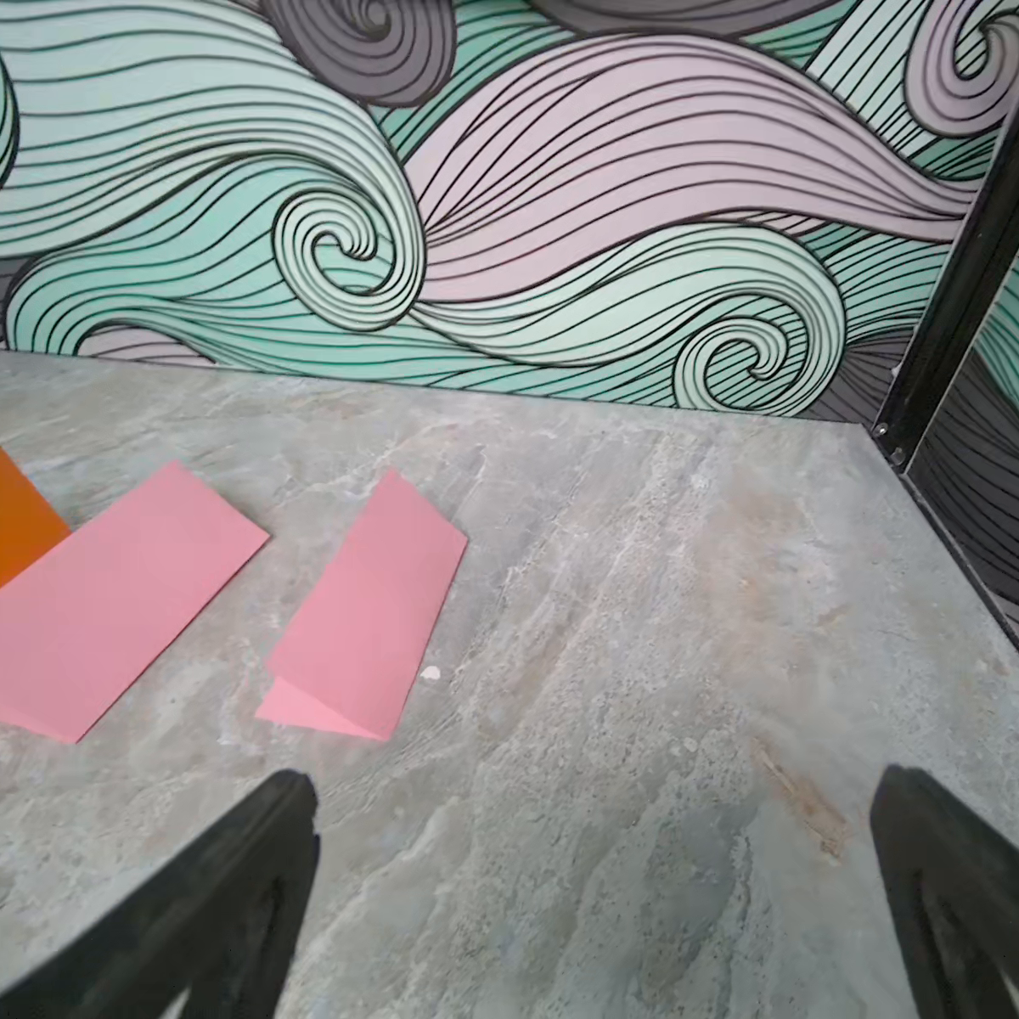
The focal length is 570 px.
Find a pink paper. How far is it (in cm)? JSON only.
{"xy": [61, 638], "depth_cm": 25.3}
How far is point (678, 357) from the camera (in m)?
0.51
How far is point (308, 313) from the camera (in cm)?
47.1
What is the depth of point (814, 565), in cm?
36.6
